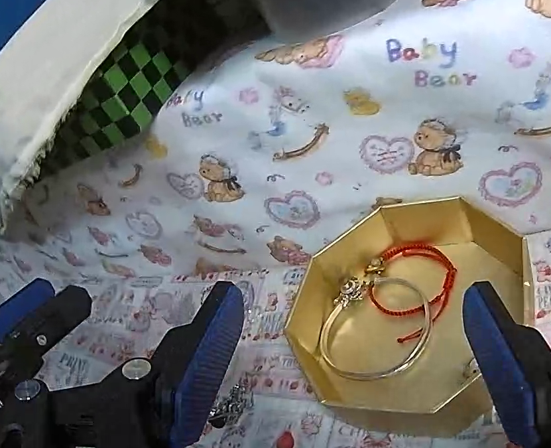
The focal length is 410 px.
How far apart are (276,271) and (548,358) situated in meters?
0.24

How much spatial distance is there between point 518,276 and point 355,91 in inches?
5.22

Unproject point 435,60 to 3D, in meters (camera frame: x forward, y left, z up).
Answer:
(0.152, -0.066, 0.069)

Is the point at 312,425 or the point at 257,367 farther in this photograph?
the point at 257,367

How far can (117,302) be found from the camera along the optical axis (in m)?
0.37

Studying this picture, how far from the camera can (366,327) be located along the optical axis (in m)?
0.23

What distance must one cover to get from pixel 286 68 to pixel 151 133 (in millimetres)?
102

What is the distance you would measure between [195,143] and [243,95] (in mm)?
51

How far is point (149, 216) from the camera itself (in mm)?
310

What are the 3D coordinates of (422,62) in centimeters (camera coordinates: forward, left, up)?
(15.6, -6.1, 6.9)

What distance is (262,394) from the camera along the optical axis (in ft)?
0.76

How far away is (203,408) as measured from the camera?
8.3 centimetres

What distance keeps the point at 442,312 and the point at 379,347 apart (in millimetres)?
40

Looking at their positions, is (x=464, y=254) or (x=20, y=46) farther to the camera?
(x=464, y=254)

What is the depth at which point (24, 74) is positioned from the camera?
158 mm

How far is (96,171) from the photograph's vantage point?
28.8 centimetres

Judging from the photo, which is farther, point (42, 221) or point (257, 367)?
point (42, 221)

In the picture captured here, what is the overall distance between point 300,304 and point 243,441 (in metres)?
0.09

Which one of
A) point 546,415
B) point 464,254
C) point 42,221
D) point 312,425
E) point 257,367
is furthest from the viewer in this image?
point 42,221

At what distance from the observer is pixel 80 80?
176 millimetres

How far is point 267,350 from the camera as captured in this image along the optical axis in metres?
0.25

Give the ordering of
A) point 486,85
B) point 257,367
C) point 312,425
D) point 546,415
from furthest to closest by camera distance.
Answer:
1. point 257,367
2. point 312,425
3. point 486,85
4. point 546,415

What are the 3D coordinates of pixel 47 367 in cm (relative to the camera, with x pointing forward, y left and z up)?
(35.7, 24.2, -15.1)
